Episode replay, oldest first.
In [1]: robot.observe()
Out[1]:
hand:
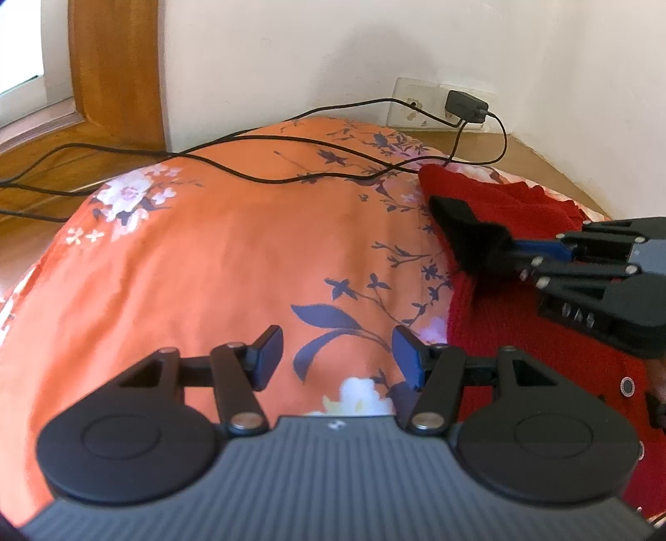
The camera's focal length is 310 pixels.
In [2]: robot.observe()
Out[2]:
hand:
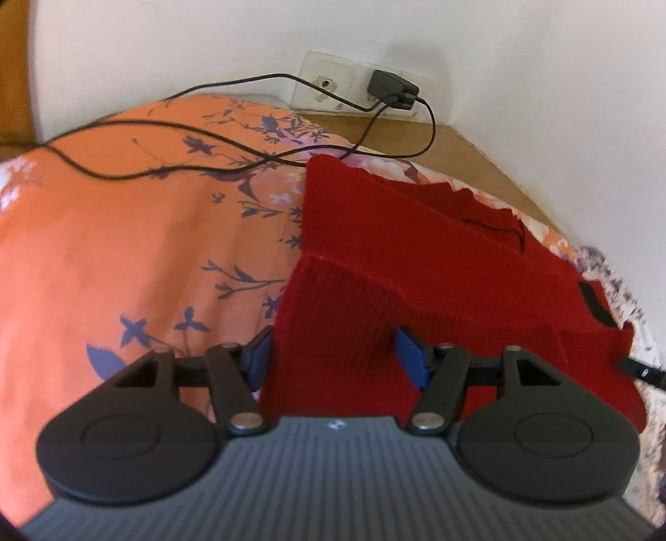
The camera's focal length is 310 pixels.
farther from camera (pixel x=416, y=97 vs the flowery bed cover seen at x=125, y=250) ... Pixel x=416, y=97.
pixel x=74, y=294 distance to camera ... 14 centimetres.
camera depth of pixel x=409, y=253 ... 23 centimetres.
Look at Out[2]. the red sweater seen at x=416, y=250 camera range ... 23 centimetres.
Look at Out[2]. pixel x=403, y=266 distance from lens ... 22 centimetres.
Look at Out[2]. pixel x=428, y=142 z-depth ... 52 centimetres.
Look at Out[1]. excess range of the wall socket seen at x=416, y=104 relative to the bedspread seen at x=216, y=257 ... 24 centimetres.
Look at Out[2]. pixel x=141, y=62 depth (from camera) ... 23 centimetres.
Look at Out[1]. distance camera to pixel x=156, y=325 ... 18 centimetres.
